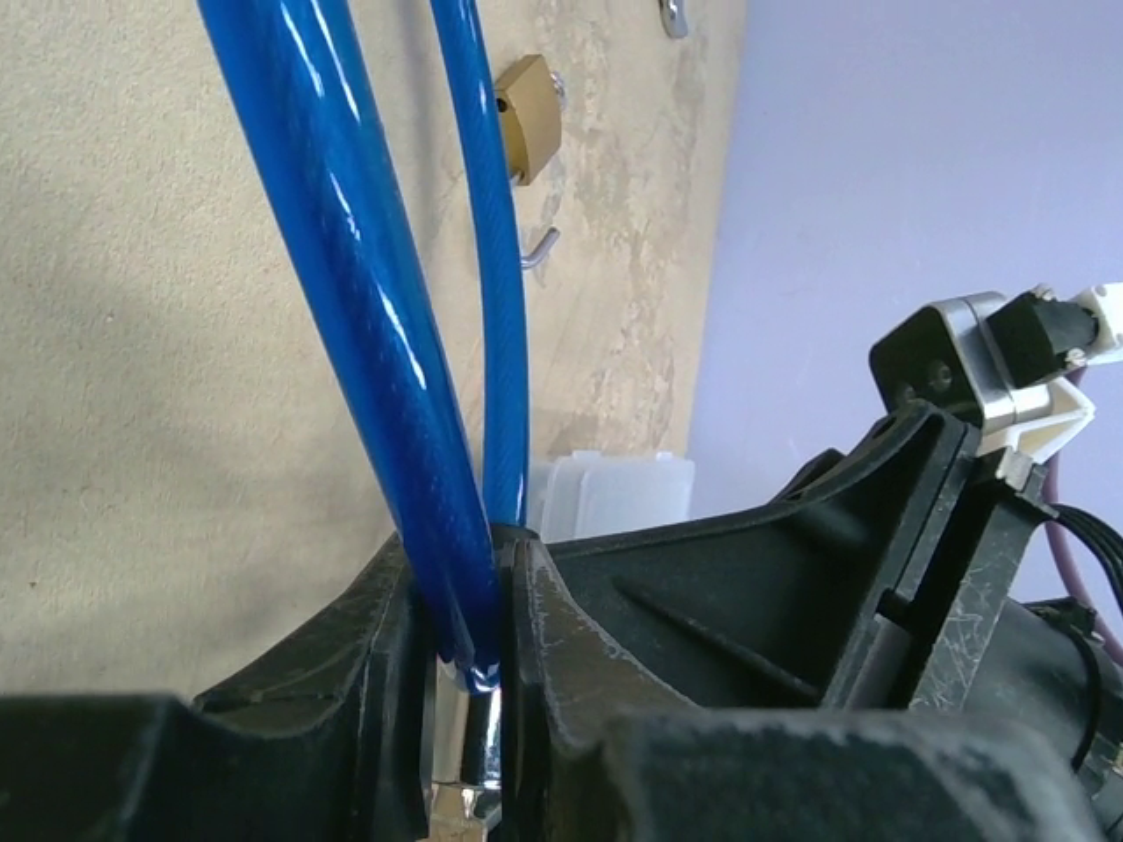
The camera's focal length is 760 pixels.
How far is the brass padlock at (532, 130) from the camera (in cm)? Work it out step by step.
Physical size ≈ 4.0 cm
Edges: (523, 57), (538, 172)
Apparent size = √((538 - 523)² + (172 - 57)²) = 116 px
Depth = focal length · physical size / apparent size = 760 · 4.0 / 116 = 26.2 cm
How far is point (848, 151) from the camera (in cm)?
64.0
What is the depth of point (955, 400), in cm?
21.5
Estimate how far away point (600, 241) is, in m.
0.391
